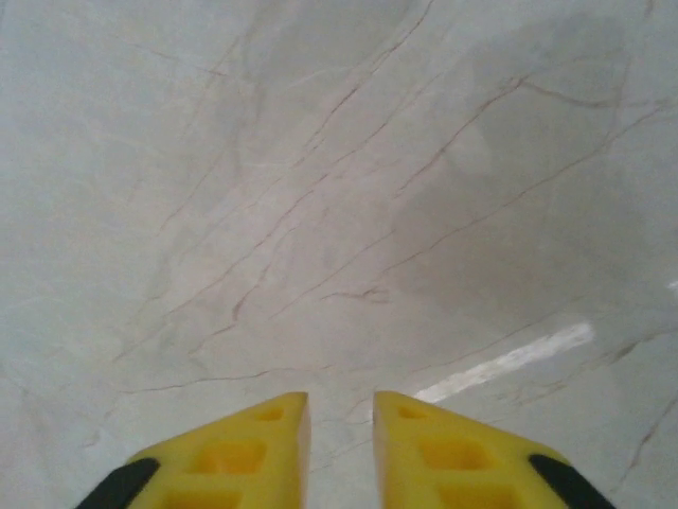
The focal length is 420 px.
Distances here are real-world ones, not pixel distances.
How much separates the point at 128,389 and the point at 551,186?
0.189 m

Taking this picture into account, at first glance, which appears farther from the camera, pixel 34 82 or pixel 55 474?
pixel 55 474

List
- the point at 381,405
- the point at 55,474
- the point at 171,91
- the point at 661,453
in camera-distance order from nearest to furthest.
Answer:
the point at 381,405
the point at 661,453
the point at 171,91
the point at 55,474

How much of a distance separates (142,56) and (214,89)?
27 millimetres

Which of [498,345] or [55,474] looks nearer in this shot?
[498,345]

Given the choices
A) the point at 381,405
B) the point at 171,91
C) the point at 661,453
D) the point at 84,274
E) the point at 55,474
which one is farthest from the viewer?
the point at 55,474

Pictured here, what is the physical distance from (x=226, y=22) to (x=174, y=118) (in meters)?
0.033

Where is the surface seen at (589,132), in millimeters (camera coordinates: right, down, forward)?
(53, -26, 86)

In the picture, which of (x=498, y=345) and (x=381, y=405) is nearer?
(x=381, y=405)

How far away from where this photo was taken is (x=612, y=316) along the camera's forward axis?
9.7cm

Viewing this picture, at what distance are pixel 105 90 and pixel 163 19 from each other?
0.034 meters

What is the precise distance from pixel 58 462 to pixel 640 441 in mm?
292

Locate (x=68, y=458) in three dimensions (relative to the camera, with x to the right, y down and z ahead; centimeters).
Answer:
(-15.5, 11.8, 24.0)

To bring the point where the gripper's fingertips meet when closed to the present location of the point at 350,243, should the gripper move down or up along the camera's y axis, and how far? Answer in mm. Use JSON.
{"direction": "up", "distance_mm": 39}

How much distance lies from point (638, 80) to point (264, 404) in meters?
0.097

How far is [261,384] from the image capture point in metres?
0.153

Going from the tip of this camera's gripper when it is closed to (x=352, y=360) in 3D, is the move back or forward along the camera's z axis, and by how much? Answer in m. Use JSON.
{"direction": "forward", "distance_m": 0.039}

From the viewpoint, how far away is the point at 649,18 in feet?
0.251

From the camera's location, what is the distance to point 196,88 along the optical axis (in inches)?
4.73

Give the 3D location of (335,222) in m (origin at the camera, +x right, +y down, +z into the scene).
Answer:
(0.000, -0.009, 0.117)

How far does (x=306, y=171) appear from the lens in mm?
115

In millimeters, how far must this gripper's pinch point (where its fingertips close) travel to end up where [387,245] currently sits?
45

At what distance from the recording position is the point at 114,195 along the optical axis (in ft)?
0.489

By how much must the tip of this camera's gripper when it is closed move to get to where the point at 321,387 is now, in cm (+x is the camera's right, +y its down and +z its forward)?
(-0.6, 1.0, 4.9)

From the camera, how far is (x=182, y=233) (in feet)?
0.467

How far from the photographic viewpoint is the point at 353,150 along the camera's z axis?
108 mm

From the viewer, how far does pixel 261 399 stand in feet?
0.509
